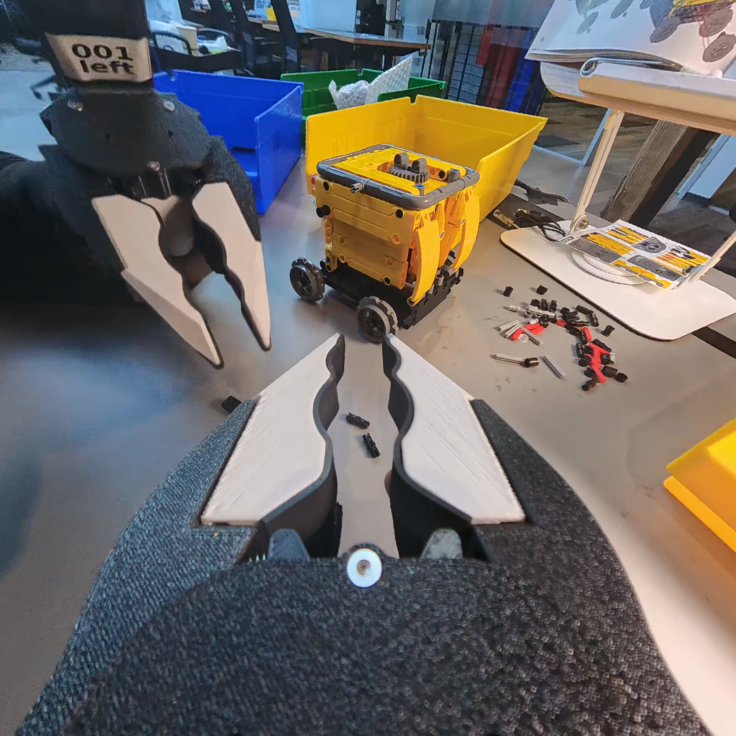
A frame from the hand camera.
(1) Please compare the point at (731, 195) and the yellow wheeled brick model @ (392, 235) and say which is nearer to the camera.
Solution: The yellow wheeled brick model @ (392, 235).
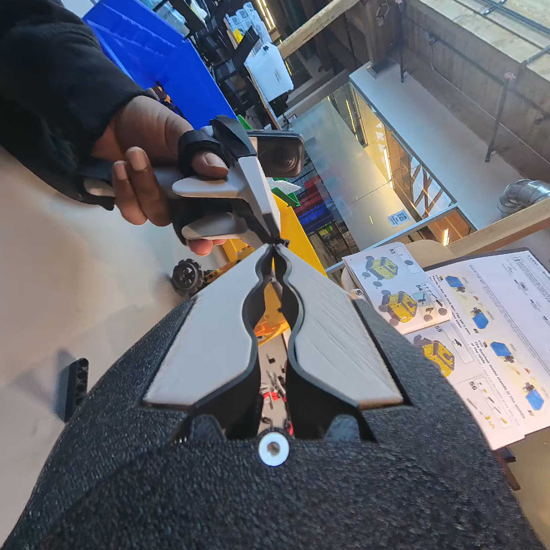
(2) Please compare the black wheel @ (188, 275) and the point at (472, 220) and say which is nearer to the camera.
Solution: The black wheel @ (188, 275).
